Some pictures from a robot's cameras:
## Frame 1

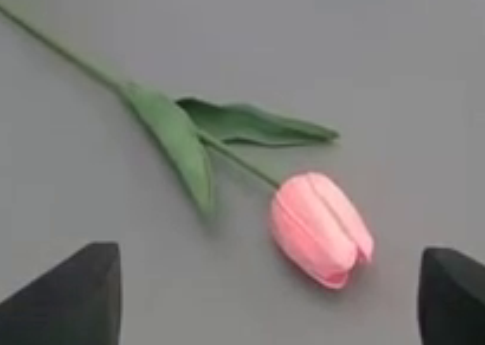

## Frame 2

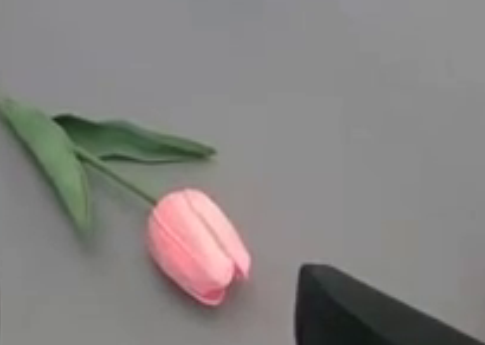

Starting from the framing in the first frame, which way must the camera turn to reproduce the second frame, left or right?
right
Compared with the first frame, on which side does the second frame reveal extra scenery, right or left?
right
